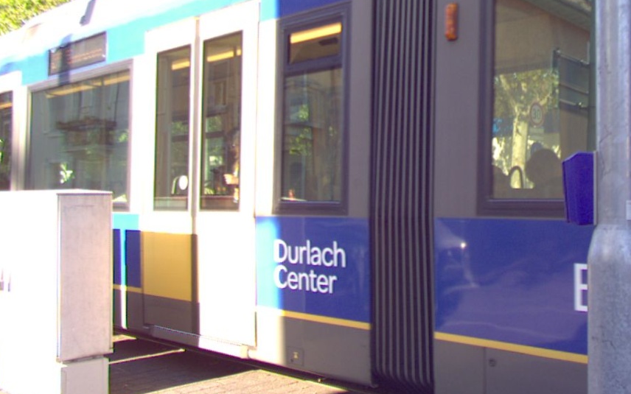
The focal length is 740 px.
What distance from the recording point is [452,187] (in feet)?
12.8

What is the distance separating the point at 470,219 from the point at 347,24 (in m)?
1.49

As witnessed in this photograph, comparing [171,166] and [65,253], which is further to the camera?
[171,166]

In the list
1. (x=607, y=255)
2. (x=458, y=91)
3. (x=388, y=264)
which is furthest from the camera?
(x=388, y=264)

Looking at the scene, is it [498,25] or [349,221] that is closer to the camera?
[349,221]

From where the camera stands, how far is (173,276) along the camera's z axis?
5.88 meters

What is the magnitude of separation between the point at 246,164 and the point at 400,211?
1.65 metres

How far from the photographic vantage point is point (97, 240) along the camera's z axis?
5.09 metres

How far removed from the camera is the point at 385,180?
4.13m

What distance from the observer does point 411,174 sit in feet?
13.1

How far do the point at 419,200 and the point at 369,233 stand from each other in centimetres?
47

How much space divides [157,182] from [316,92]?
194cm

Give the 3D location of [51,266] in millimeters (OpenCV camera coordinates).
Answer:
(-1641, 422, 4949)

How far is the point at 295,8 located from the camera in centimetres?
481

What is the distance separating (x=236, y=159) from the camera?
5284mm

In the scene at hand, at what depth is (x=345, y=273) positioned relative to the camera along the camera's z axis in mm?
4347

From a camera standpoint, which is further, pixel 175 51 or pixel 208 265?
pixel 175 51

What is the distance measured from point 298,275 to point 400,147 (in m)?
1.14

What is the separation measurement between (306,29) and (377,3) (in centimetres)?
64

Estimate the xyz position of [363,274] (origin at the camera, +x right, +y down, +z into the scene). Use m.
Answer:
(0.29, 0.44, 4.34)

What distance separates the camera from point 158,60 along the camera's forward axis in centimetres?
614

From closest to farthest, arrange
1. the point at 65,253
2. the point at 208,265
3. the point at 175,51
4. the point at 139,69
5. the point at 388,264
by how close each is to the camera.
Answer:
the point at 388,264 → the point at 65,253 → the point at 208,265 → the point at 175,51 → the point at 139,69

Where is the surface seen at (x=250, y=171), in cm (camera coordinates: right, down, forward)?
(-44, -18, 538)
